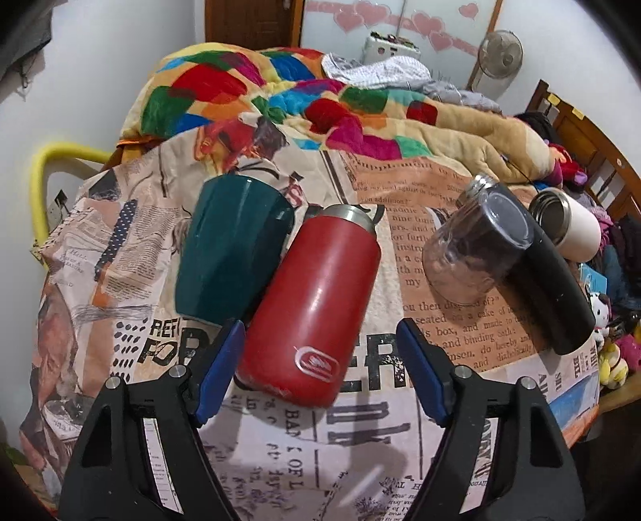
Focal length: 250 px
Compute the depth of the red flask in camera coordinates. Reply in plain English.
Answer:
About 117 mm.
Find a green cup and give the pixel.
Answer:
(x=228, y=253)
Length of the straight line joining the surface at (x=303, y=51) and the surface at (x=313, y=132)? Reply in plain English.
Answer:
524 mm or so.
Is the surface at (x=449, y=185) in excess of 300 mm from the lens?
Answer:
Yes.
